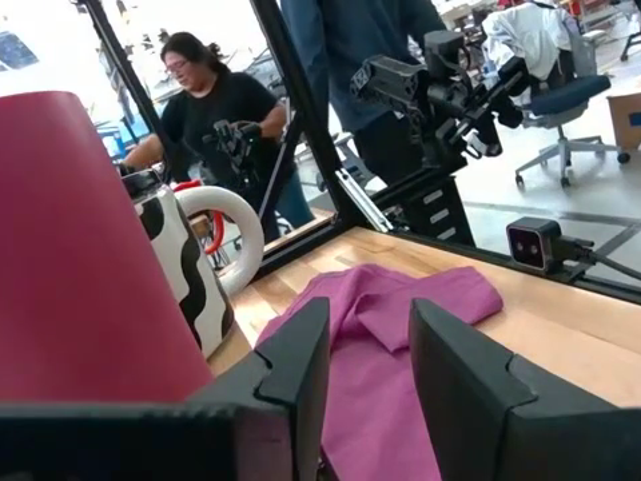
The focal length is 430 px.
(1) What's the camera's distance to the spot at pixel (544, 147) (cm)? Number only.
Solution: 343.5
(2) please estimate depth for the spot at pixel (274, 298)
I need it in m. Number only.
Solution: 0.669
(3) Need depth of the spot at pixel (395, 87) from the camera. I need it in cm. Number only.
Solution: 82.7
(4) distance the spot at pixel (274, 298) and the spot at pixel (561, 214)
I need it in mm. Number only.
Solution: 2270
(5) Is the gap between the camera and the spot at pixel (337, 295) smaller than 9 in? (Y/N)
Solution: N
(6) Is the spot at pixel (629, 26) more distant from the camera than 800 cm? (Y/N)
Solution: N
